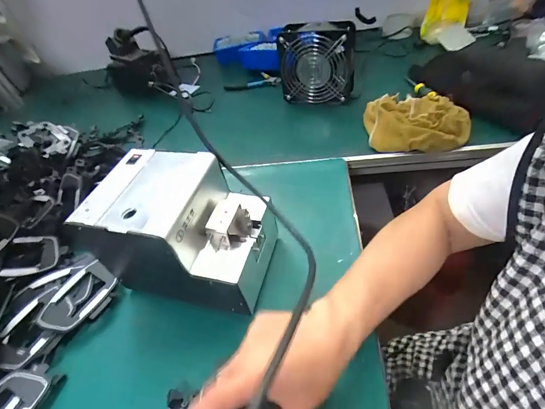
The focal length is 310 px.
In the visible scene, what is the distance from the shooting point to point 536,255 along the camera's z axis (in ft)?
0.766

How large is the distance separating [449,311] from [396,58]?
61.5 cm

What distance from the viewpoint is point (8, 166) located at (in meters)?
0.614

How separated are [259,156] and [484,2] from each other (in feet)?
2.131

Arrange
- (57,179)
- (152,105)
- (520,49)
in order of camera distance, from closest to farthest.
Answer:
1. (57,179)
2. (520,49)
3. (152,105)

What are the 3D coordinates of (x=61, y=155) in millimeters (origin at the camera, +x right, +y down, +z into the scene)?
(-389, -91, 563)

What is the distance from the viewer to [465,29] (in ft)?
2.479

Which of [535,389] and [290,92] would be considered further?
[290,92]

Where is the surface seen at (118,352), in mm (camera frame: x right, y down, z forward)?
(-181, 174, 359)

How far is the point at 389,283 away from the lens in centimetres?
29.5

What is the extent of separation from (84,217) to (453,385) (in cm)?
41.5

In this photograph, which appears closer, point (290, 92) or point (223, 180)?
point (223, 180)

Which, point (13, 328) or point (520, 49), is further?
point (520, 49)

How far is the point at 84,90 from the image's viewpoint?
97.0cm

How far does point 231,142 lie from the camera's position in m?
0.798

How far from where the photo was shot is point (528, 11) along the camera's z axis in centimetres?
76.0

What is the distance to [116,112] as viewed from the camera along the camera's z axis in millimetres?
944

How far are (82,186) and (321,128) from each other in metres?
0.506

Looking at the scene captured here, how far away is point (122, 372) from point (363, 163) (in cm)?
46.2

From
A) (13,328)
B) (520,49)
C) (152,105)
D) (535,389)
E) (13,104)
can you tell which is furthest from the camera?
(13,104)

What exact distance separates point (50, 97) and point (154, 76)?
413 mm

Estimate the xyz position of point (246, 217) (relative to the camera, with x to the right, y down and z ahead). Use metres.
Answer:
(-0.030, 0.014, 0.352)

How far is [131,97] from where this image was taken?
90.3cm
